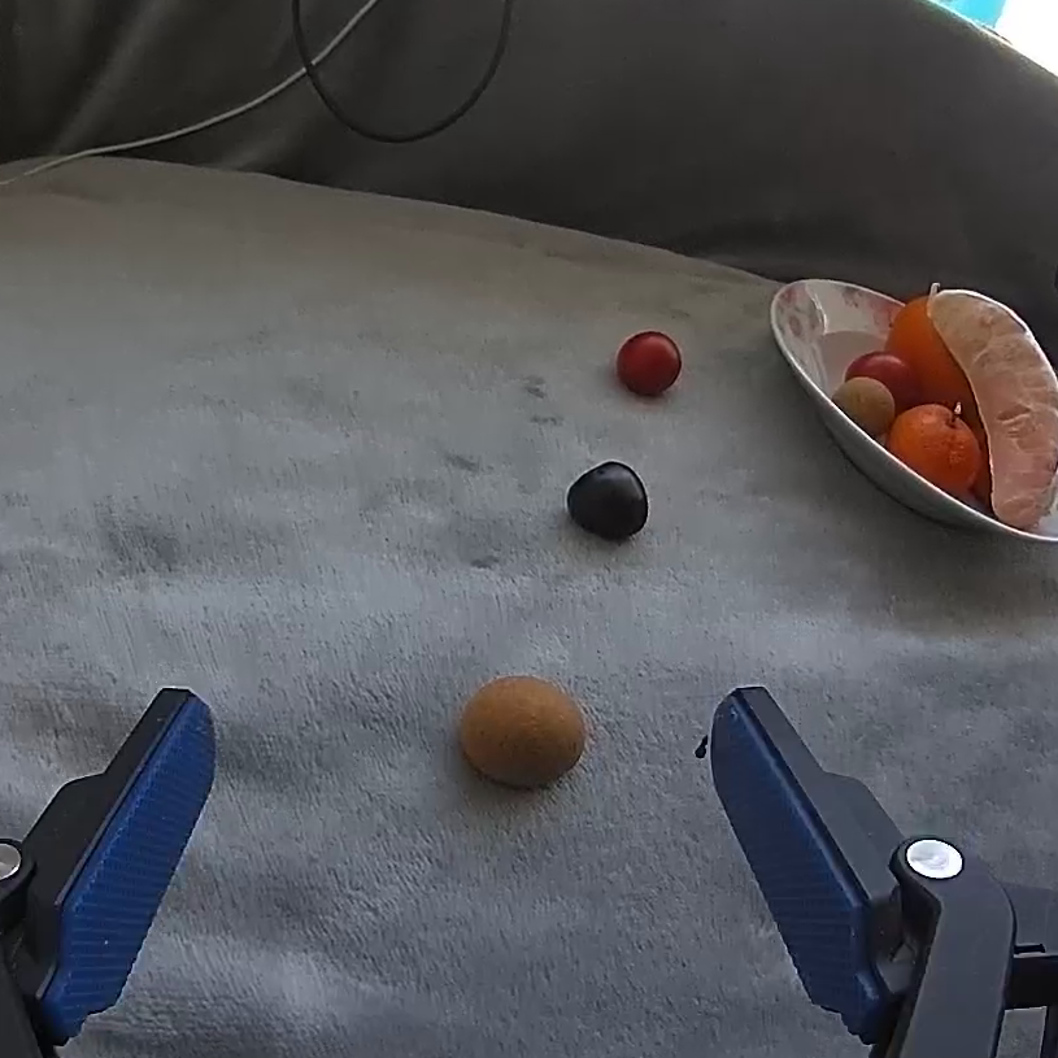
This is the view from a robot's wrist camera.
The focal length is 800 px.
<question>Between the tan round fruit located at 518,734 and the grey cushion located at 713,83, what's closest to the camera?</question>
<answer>tan round fruit</answer>
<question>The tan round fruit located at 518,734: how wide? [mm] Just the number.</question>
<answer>28</answer>
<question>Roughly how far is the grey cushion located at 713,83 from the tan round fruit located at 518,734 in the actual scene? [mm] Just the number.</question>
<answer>360</answer>
